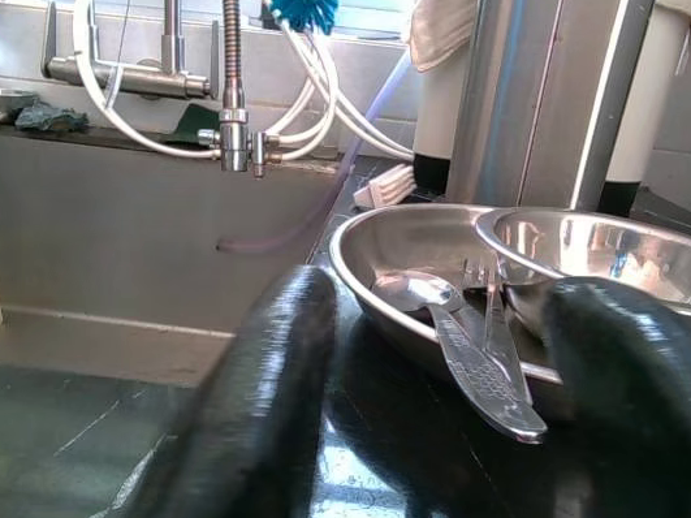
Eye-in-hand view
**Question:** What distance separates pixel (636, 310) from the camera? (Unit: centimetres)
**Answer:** 7.6 centimetres.

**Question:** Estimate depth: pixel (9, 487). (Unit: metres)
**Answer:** Estimated at 0.125 metres.

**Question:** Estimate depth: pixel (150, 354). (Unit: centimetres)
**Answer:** Pixel (150, 354) sits about 60.6 centimetres away.

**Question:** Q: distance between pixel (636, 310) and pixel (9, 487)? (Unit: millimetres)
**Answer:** It comes to 140 millimetres.

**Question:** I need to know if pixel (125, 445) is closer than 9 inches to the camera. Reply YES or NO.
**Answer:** YES.

